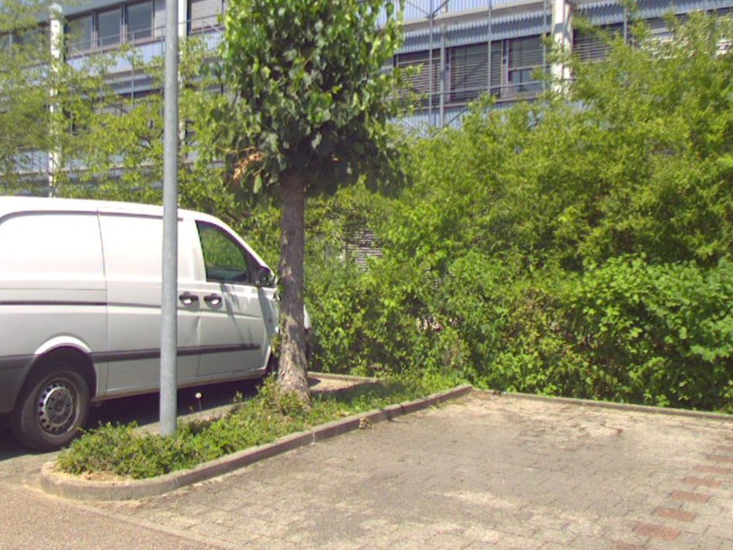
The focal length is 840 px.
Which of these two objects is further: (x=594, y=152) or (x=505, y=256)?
(x=505, y=256)

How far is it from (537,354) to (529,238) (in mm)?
1779

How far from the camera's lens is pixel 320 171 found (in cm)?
685

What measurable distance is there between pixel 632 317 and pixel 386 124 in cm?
338

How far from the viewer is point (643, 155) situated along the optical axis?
29.4ft

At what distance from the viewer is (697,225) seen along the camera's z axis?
8849 mm

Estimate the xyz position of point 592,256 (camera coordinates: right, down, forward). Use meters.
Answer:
(2.44, -0.20, 9.78)

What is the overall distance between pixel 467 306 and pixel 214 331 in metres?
3.08

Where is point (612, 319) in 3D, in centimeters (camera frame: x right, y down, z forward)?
(229, 40, 849)

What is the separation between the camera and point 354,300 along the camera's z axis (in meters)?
10.1

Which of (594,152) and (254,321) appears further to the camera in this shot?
(594,152)

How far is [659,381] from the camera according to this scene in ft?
28.2

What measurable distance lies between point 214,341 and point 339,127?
2.27 m

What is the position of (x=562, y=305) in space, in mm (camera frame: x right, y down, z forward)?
(1963, 292, 9041)

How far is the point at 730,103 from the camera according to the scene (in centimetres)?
935

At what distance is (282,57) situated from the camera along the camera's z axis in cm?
673

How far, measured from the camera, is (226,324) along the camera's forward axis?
7.81 meters

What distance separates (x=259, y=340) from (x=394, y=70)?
3.05 meters

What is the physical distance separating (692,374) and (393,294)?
10.1 feet

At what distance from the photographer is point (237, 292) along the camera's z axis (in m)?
8.01

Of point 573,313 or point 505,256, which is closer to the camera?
point 573,313

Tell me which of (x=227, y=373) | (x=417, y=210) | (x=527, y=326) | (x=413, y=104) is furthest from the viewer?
(x=417, y=210)

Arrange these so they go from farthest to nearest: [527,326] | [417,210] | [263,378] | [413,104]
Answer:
[417,210]
[527,326]
[263,378]
[413,104]
